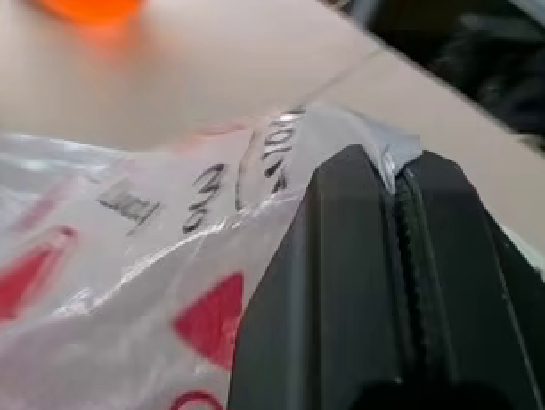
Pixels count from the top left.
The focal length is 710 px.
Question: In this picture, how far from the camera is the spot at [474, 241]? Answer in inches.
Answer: It's 2.8 in away.

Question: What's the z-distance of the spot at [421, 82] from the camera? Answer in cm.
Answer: Approximately 59.9 cm.

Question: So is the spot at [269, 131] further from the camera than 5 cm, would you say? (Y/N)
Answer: Y

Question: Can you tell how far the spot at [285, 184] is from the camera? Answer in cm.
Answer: About 11.1 cm from the camera.

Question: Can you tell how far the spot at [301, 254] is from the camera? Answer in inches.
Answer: Looks like 2.8 in.

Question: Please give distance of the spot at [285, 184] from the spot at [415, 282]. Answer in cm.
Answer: roughly 4.4 cm

